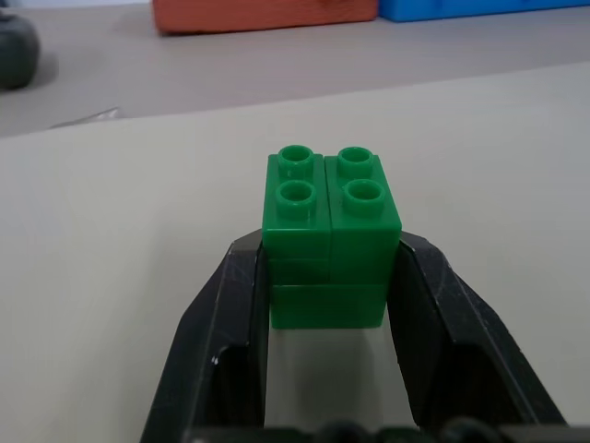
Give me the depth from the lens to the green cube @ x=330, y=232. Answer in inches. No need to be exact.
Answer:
About 3 inches
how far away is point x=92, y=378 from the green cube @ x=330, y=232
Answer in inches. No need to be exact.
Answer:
About 3 inches
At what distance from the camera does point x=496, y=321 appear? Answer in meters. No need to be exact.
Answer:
About 0.06 meters
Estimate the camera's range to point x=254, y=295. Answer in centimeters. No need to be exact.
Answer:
About 7 centimeters
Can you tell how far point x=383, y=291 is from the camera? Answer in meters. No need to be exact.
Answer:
About 0.09 meters
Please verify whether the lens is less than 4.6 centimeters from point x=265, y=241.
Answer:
No
